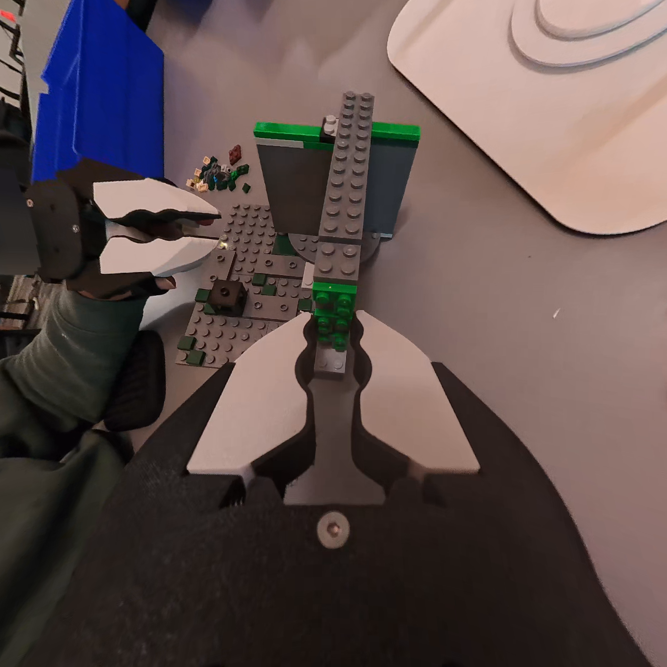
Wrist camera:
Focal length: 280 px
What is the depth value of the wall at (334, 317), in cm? Looks like 11.7cm.
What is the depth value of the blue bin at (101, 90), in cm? Looks like 35.2cm.
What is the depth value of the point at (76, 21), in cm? Looks like 41.2cm.
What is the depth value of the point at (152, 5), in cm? Looks like 50.3cm.
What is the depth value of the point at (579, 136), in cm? Looks like 14.1cm.
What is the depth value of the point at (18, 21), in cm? Looks like 388.4cm.
